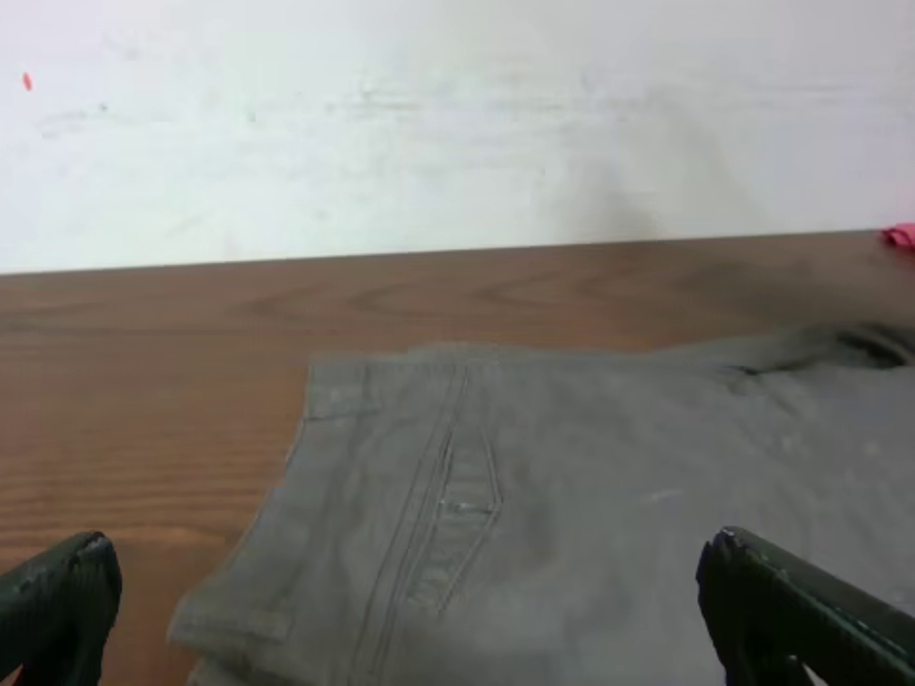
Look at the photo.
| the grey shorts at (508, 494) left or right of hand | right |
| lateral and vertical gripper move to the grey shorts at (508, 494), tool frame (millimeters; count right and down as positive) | 52, 151 |
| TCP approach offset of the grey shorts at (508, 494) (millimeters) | 197 |
